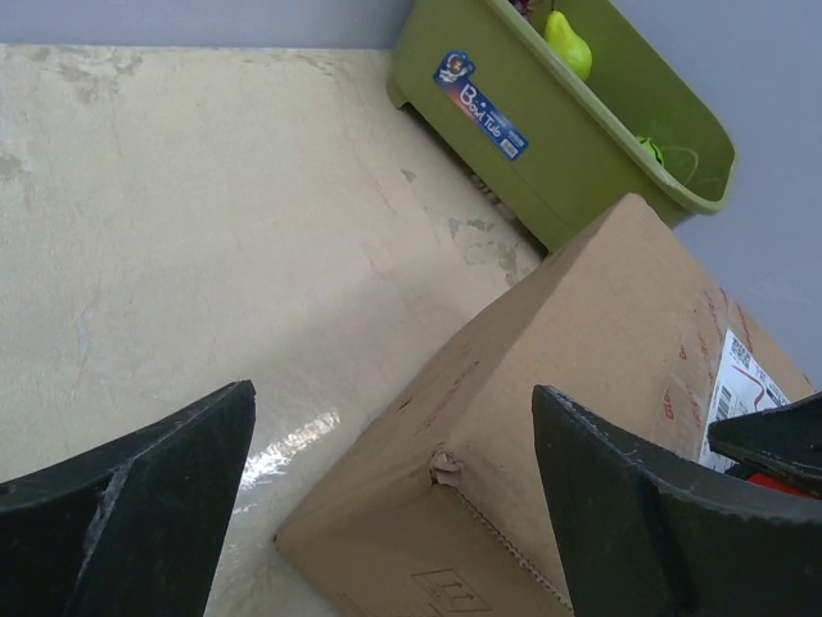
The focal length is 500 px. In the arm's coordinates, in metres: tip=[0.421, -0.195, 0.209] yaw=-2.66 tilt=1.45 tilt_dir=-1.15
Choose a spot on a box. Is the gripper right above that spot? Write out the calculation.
Box: pixel (427, 523)
Spot straight below the gripper: (243, 521)
Error right in the image ≈ 0.032 m
Error up in the image ≈ -0.027 m
Image right, in the arm's axes = (cos(yaw), sin(yaw)) = (cos(-2.66), sin(-2.66)) = (-0.886, -0.463)
Image up, in the arm's axes = (-sin(yaw), cos(yaw)) = (0.463, -0.886)
Move = error right × image right + error up × image up = 0.032 × (-0.886, -0.463) + (-0.027) × (0.463, -0.886) = (-0.041, 0.009) m
New position = tip + move = (0.421, -0.195) + (-0.041, 0.009) = (0.380, -0.186) m
Distance to move = √((-0.041)² + 0.009²) = 0.042 m
Lined up (within 0.02 m)? 0.042 ≥ 0.02, so no
